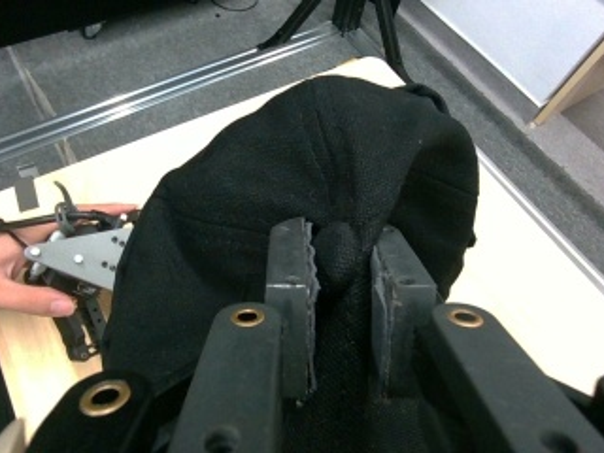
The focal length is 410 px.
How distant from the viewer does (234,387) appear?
5.7cm

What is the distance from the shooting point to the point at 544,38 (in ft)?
4.23

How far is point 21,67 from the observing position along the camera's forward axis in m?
1.33

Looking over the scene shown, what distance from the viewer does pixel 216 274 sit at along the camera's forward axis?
138mm

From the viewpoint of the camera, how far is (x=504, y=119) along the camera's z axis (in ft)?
4.76

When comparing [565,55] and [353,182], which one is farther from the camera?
[565,55]

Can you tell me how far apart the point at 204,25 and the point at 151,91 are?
396 millimetres

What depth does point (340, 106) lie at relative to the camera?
0.444 ft

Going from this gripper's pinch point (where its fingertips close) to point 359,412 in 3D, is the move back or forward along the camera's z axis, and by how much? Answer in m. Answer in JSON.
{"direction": "back", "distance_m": 0.021}

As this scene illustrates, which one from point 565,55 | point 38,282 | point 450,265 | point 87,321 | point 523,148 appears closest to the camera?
point 450,265

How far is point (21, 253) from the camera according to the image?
331 millimetres

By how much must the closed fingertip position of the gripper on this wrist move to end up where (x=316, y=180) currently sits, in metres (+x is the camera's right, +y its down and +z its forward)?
(-0.003, -0.020, 0.010)

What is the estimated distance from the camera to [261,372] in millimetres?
60

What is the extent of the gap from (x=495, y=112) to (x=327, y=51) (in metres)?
0.65

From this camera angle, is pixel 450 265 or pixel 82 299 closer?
pixel 450 265

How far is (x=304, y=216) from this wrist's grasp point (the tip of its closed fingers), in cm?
1.3

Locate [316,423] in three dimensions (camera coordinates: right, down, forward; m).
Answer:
(0.003, 0.043, 0.090)

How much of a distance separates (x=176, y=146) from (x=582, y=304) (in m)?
0.52

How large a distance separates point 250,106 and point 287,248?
0.50m

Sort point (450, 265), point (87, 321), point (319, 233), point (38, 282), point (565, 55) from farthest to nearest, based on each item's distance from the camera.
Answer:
point (565, 55) > point (87, 321) > point (38, 282) > point (450, 265) > point (319, 233)

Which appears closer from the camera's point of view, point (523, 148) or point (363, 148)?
point (363, 148)

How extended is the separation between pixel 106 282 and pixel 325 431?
26.4 cm

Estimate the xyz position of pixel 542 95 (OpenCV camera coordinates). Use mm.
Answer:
(808, -441, 1383)

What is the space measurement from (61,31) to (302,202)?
1.59 metres

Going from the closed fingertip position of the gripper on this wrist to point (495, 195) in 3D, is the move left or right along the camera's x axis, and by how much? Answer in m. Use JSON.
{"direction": "right", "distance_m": 0.246}

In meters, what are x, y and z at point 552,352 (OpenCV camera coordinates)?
(0.273, 0.137, 0.449)

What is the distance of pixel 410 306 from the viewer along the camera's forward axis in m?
0.08
